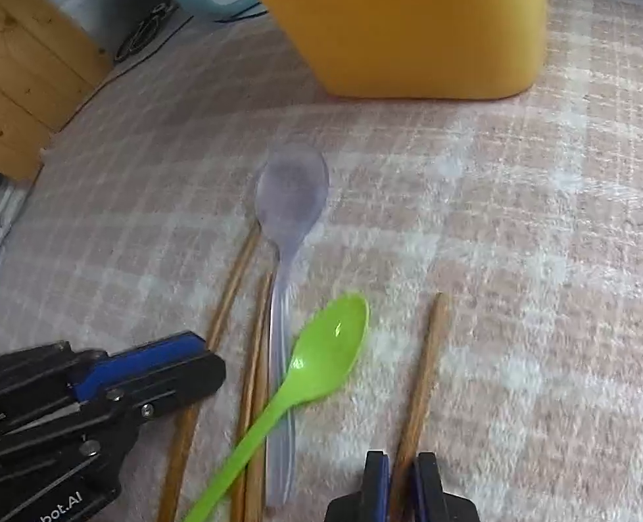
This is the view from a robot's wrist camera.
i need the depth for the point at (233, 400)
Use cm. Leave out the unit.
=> 15.6
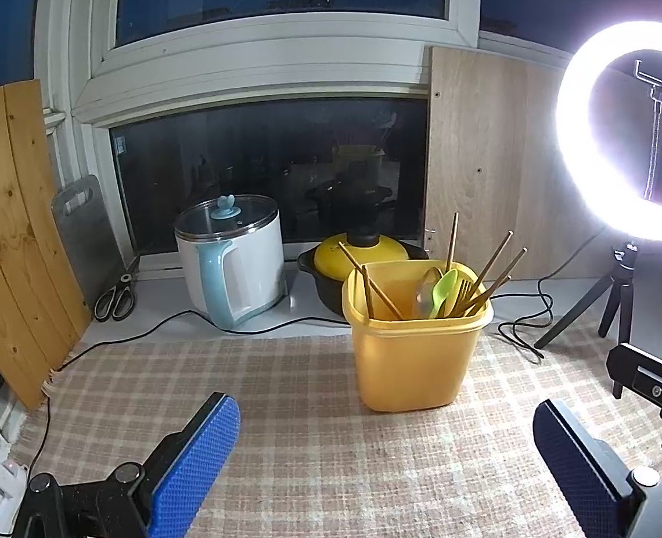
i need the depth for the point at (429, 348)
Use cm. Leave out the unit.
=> 32.5
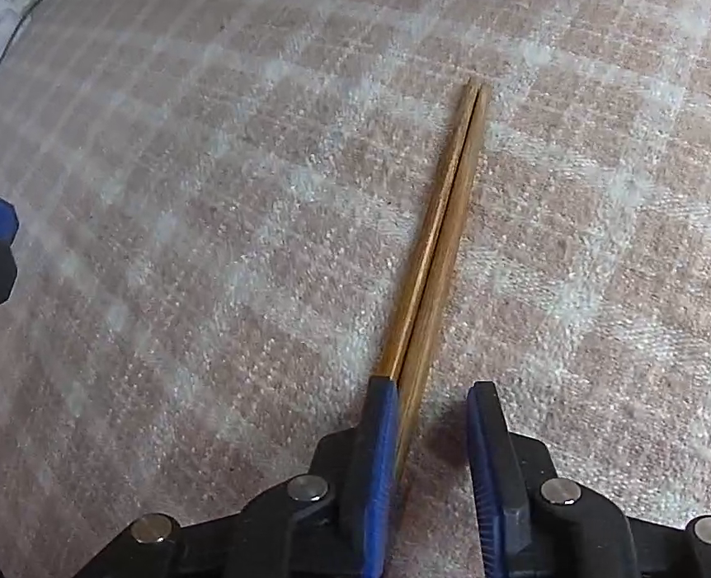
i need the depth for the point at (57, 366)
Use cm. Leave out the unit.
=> 19.4
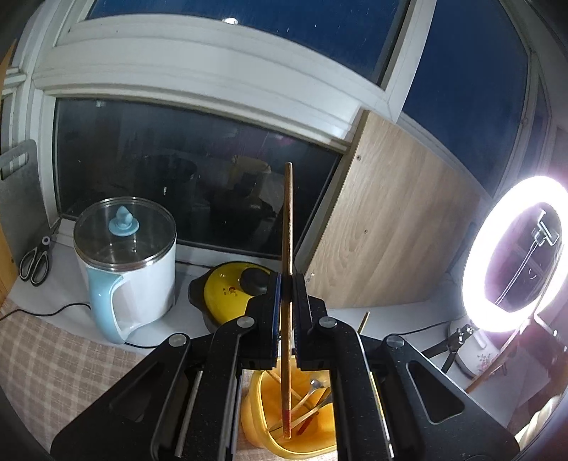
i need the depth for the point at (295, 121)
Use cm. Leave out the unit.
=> 31.7
